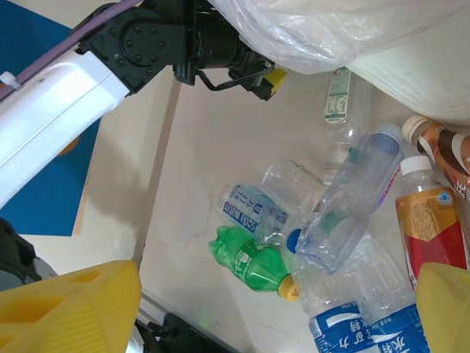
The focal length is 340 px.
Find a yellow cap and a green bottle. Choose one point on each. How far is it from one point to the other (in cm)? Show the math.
Yellow cap: pixel (287, 291), depth ≈ 42.0 cm
Green bottle: pixel (256, 264), depth ≈ 44.7 cm
Gap across the image ≈ 4.7 cm
Depth gap = 44.7 − 42.0 = 2.7 cm
Straight-line distance = √(gap across the image² + depth gap²) = √(4.7² + 2.7²) = 5.4 cm
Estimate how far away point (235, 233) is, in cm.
48.9
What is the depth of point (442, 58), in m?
0.208
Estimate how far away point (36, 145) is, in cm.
27.8
